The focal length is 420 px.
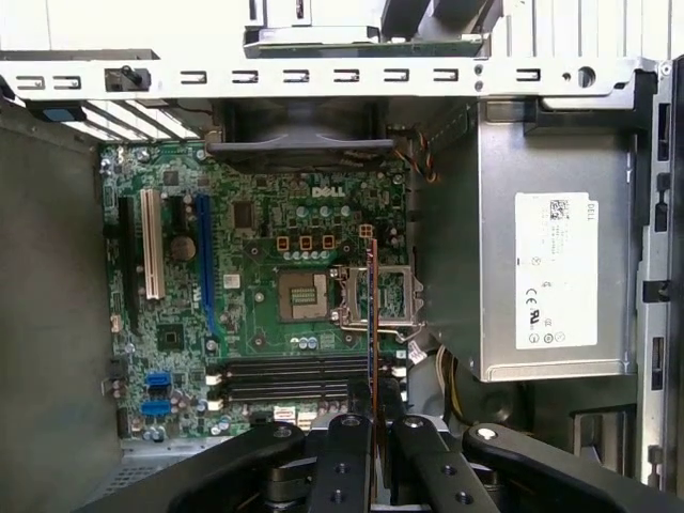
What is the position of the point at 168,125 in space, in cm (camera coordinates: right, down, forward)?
(-12.2, -9.5, 29.3)

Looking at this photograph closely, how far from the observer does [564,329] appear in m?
0.213

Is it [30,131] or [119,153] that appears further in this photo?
[119,153]

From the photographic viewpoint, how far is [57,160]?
0.290 metres

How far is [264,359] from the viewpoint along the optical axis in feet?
1.147

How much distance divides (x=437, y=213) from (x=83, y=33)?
1.028 ft

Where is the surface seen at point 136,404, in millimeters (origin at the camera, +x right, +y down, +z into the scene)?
(-173, 120, 351)

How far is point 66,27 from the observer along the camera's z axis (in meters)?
0.333

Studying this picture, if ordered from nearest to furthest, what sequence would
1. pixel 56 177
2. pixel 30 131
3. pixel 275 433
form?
pixel 275 433 → pixel 30 131 → pixel 56 177

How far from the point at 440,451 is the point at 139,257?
30.6cm

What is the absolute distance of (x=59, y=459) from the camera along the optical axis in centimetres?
28.0

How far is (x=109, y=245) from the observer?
1.119 ft

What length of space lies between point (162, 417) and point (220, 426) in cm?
5.0

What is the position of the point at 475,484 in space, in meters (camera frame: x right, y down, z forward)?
(0.027, 0.045, 0.084)

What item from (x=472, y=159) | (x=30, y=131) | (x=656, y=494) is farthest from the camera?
(x=30, y=131)

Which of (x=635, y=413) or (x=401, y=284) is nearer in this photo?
(x=635, y=413)

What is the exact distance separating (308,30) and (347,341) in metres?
0.234

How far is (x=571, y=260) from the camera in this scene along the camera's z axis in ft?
0.692

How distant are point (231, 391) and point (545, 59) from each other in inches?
12.33

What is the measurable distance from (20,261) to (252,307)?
0.159 meters

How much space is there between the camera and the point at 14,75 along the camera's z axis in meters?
0.178

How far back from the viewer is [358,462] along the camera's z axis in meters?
0.093

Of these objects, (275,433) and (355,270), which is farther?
(355,270)
